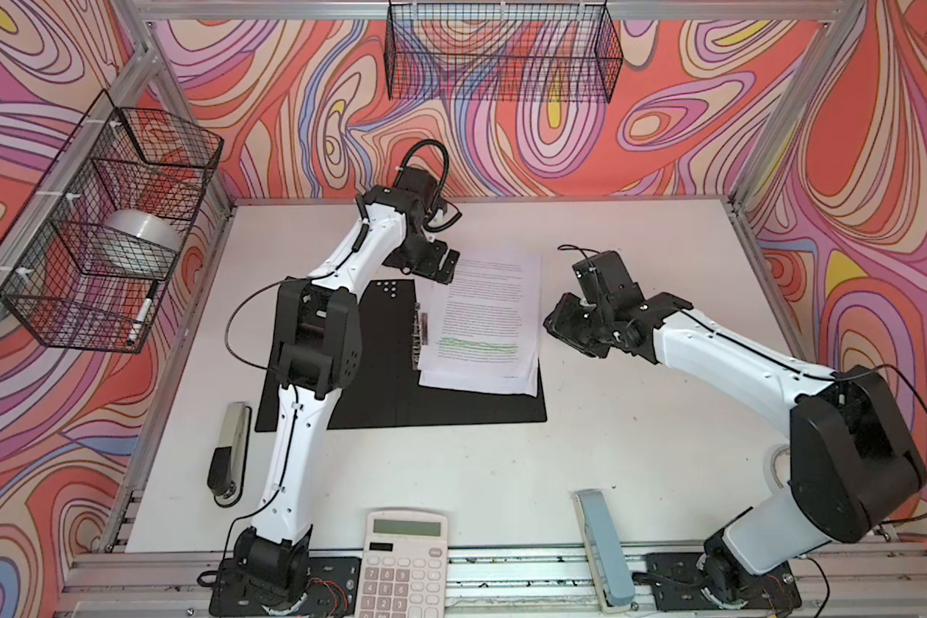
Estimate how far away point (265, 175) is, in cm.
122.0
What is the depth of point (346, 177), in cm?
122.7
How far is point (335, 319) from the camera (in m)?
0.61
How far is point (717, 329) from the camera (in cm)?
58.9
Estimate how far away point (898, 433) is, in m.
0.47
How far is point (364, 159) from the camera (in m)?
1.19
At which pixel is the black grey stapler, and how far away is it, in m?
(226, 471), 0.798 m
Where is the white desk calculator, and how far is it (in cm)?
(406, 552), 75.5 cm
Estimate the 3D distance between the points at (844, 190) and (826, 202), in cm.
6.4
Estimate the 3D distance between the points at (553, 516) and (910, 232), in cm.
68.0
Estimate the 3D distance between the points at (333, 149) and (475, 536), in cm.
80.5
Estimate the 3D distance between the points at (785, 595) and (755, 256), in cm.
69.5
